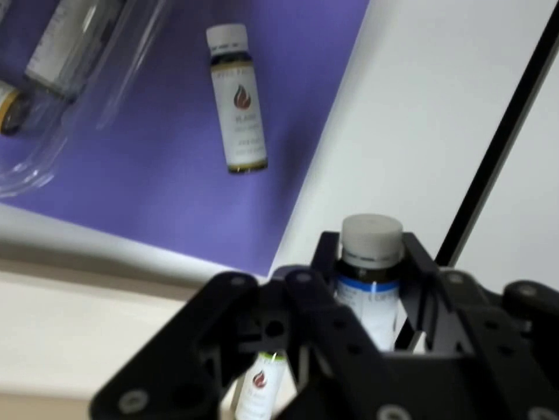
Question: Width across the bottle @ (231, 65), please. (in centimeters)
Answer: 2.2 cm

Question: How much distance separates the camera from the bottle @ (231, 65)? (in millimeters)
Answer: 223 mm

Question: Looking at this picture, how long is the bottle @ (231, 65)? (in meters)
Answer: 0.077 m

